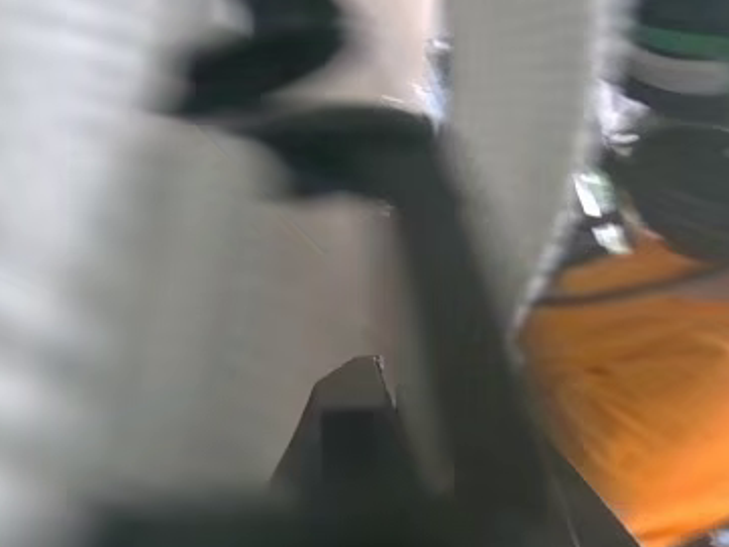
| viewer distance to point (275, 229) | 6.4 inches |
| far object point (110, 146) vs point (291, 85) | point (291, 85) |
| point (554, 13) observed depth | 6.2 inches |
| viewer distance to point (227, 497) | 2.6 inches |
